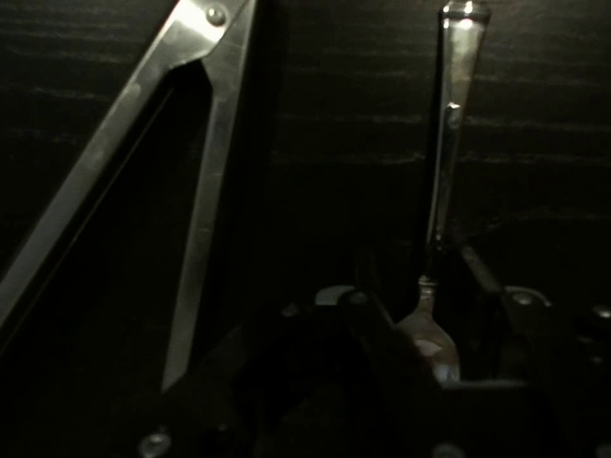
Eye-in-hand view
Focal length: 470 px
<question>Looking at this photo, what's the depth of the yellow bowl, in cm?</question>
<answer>not in frame</answer>
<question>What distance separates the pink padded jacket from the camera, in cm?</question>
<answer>not in this picture</answer>
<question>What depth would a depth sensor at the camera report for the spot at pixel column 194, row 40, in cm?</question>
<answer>13.5</answer>
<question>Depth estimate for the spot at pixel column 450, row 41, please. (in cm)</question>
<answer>14.6</answer>
